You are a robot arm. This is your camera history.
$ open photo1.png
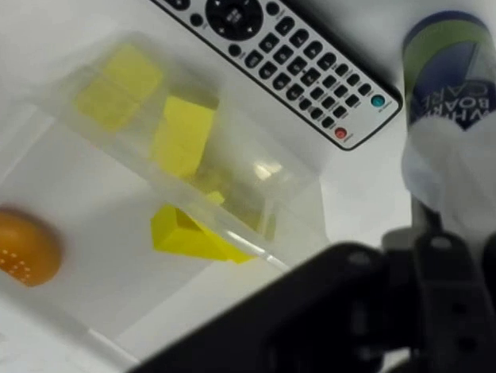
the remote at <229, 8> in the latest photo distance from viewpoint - 29.6 cm
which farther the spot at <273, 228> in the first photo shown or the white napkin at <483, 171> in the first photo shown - the spot at <273, 228> in the first photo shown
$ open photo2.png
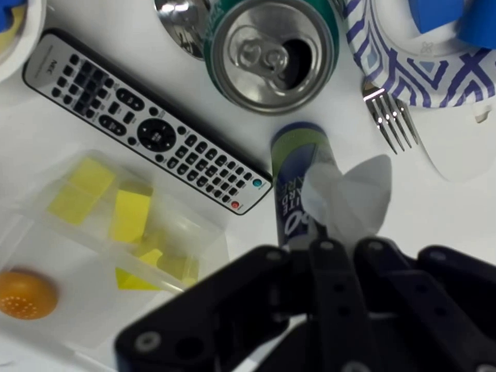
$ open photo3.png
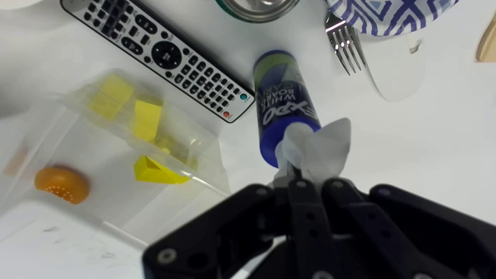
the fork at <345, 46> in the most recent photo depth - 29.8 cm
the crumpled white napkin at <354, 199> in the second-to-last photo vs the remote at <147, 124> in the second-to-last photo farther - the remote
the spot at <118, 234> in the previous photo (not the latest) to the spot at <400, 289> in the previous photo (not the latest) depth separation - 25.5 cm
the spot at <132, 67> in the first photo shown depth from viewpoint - 33.3 cm
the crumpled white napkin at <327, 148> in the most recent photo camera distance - 15.5 cm
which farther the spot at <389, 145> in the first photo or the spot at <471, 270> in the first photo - the spot at <389, 145> in the first photo
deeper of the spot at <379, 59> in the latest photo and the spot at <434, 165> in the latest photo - the spot at <434, 165> in the latest photo
